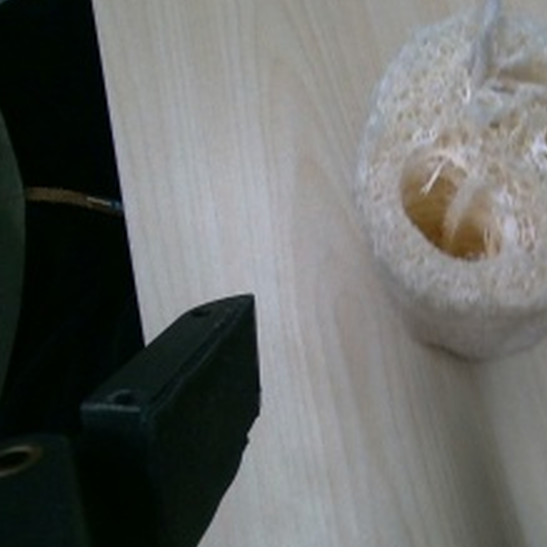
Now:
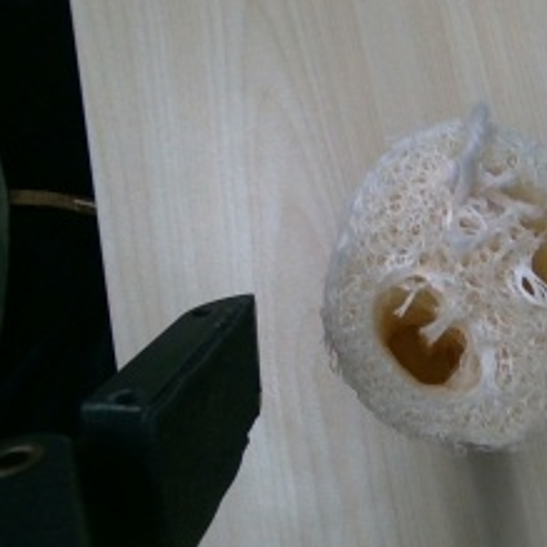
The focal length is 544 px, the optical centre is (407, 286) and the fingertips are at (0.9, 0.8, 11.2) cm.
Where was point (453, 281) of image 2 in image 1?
[475, 153]
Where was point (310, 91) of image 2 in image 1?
[320, 55]
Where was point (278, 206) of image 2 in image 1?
[294, 162]
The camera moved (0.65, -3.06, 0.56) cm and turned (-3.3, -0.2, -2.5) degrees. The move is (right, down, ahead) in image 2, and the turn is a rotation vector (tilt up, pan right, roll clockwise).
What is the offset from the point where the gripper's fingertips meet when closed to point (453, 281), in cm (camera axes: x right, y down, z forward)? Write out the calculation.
In image 1: (475, 153)
Lens distortion: small
With the camera's turn undone = (475, 153) rotated by (3.3, 0.2, 2.5) degrees = (485, 122)
Disparity in y = 122 − 281 = -159 px
Pixels from centre = 122 − 286 = -164 px
Depth = (focal length × move down − pixels from centre × move ahead) / disparity = (544 × (-3.06) − (-164) × 0.56) / (-159) = (-1664.64 − (-91.84)) / (-159) = -1572.8 / (-159) = 9.9 cm
Right of the camera = (x − centre x) × depth / focal length = (453 − 407) × 9.9 / 544 = 0.8 cm
Down from the camera = (y − centre y) × depth / focal length = (281 − 286) × 9.9 / 544 = -0.1 cm
From the fingertips = (right, down, depth) − fingertips = (0.8, -0.1, 9.9) − (0.9, 0.8, 11.2) = (-0.1, -0.9, -1.3) cm
Would closing now pinch that exact spot? maybe
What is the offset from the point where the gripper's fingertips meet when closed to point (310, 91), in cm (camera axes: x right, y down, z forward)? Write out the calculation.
In image 1: (320, 55)
Lens distortion: small
With the camera's turn undone = (320, 55) rotated by (3.3, 0.2, 2.5) degrees = (331, 14)
Disparity in y = 14 − 91 = -77 px
Pixels from centre = 14 − 286 = -272 px
Depth = (focal length × move down − pixels from centre × move ahead) / disparity = (544 × (-3.06) − (-272) × 0.56) / (-77) = (-1664.64 − (-152.32)) / (-77) = -1512.32 / (-77) = 19.6 cm
Right of the camera = (x − centre x) × depth / focal length = (310 − 407) × 19.6 / 544 = -3.5 cm
Down from the camera = (y − centre y) × depth / focal length = (91 − 286) × 19.6 / 544 = -7.0 cm
From the fingertips = (right, down, depth) − fingertips = (-3.5, -7.0, 19.6) − (0.9, 0.8, 11.2) = (-4.4, -7.8, 8.4) cm
Would closing now pinch that exact spot? no
